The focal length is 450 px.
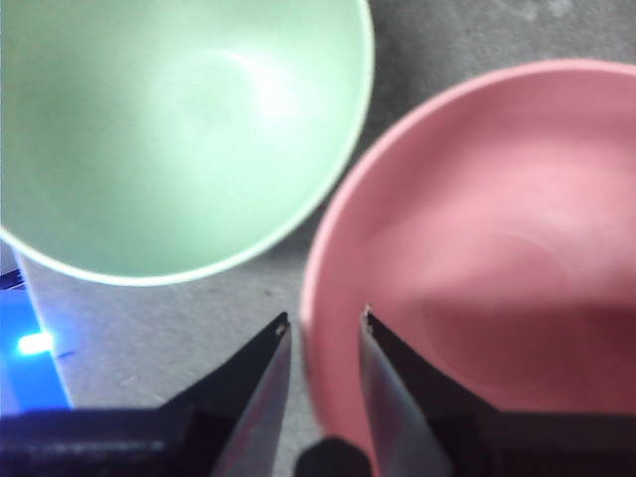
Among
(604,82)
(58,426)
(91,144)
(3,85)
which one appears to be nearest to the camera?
(58,426)

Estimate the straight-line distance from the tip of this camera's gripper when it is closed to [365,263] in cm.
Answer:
3.8

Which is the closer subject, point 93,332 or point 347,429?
point 347,429

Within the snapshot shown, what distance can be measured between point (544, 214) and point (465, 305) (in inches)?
1.98

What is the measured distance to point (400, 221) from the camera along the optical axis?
0.572 ft

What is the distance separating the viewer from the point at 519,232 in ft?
0.639

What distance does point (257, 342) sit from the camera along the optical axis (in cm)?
10.8

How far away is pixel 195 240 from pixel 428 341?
108mm

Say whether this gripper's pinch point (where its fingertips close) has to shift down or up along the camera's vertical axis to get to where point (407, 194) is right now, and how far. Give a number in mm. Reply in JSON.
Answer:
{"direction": "up", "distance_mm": 41}

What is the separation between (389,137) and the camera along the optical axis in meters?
0.123

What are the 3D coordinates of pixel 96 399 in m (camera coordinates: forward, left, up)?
(0.215, 0.109, -0.078)

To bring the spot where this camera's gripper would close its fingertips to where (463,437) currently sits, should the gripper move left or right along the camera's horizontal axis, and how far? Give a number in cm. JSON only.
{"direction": "right", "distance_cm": 1.9}

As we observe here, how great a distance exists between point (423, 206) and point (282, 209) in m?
0.057

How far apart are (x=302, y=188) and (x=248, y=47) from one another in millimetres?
81

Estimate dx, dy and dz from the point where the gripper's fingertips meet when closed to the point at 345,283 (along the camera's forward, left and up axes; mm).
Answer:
(17, -7, 10)

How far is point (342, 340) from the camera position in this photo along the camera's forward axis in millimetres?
146

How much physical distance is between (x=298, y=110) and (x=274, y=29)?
3.7 centimetres

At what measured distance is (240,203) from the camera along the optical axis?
20.3 cm

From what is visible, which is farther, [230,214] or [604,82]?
[230,214]

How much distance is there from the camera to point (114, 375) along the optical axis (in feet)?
0.706

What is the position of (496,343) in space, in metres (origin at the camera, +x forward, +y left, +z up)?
(0.193, -0.073, -0.046)

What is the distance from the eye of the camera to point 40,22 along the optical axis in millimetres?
180

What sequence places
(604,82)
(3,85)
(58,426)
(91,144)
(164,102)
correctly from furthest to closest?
1. (164,102)
2. (91,144)
3. (3,85)
4. (604,82)
5. (58,426)

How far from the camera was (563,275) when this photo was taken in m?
0.194

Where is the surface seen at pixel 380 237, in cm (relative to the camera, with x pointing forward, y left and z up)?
(16.7, -2.0, 0.0)

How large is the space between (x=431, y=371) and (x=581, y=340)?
5.04 inches

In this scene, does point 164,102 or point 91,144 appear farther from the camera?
point 164,102
